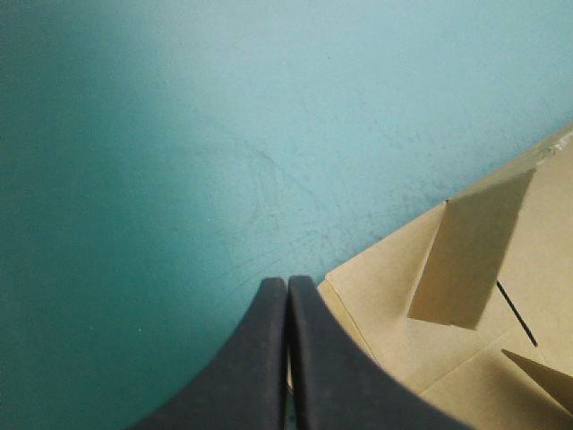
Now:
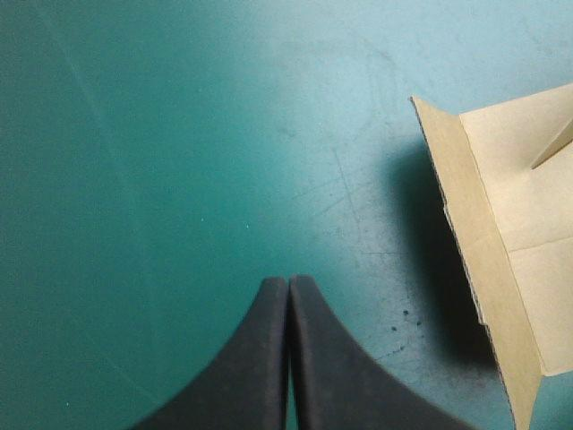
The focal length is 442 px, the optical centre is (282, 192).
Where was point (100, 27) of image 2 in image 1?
out of view
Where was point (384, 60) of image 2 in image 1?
[264, 159]
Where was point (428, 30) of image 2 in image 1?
[299, 132]
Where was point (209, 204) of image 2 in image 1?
[99, 310]
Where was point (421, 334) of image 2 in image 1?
hidden
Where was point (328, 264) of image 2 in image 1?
hidden
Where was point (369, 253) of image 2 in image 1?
hidden
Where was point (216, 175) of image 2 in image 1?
[106, 278]
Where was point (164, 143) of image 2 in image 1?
[50, 251]
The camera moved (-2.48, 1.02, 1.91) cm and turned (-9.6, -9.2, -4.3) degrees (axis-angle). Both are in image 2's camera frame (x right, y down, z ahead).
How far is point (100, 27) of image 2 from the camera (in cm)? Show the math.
Same point in image 1: out of view, so can't triangulate
Depth ~ 31.0 cm
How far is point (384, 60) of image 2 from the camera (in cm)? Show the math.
Same point in image 1: (264, 159)
Lens distortion: small
Corrected for the turn = (264, 159) rotated by (9.6, 9.2, 4.3) degrees = (341, 84)
Shift in x = 341 - 384 = -43 px
Pixels from centre = 341 - 282 = 59 px
Depth = (focal length * move right - pixels from centre * move ahead) / shift = (442 * (-2.48) - 59 * 1.91) / (-43) = (-1096.16 - 112.69) / (-43) = -1208.85 / (-43) = 28.1 cm
